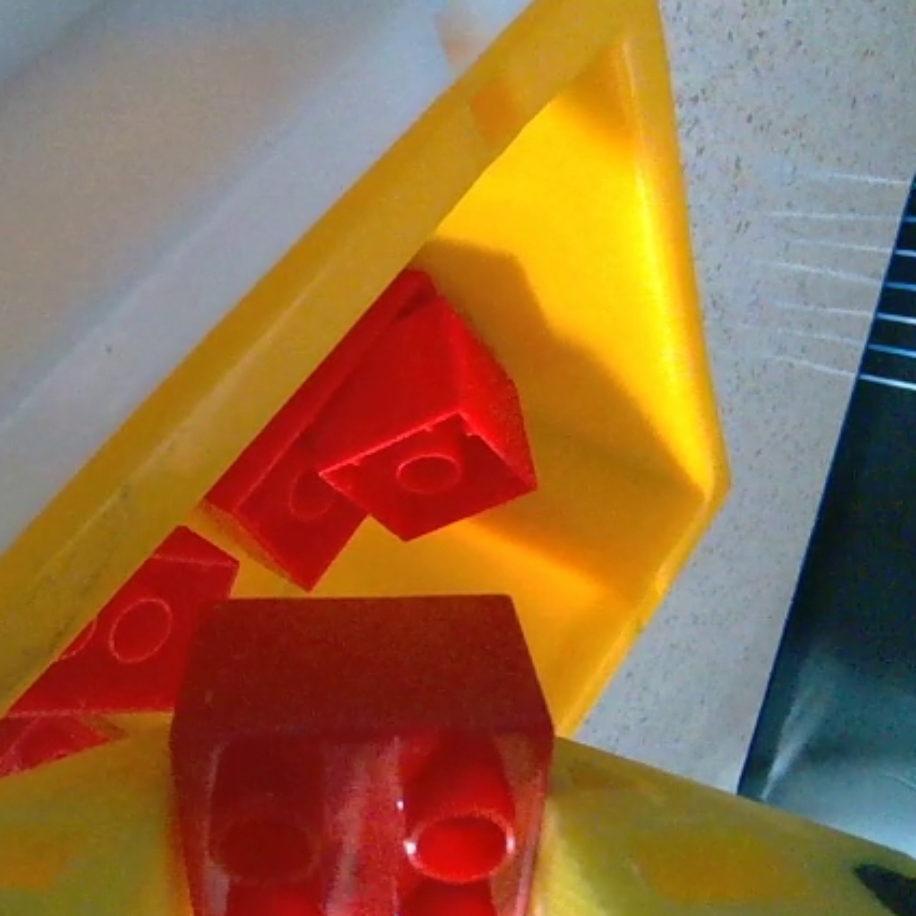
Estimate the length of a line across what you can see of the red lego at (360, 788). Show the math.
True size ≈ 3.3 cm
Opposite edges: (175, 788), (546, 788)
Size in the image = 546 - 175 = 371 px
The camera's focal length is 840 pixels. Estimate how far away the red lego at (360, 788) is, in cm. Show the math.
Depth = focal length × true size / size in the image = 840 × 3.3 / 371 = 7.5 cm
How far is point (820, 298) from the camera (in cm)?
39.9
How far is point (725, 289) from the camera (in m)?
0.327
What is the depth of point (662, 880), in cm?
6.7
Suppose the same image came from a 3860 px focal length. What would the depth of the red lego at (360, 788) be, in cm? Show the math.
Depth = focal length × true size / size in the image = 3860 × 3.3 / 371 = 34.3 cm
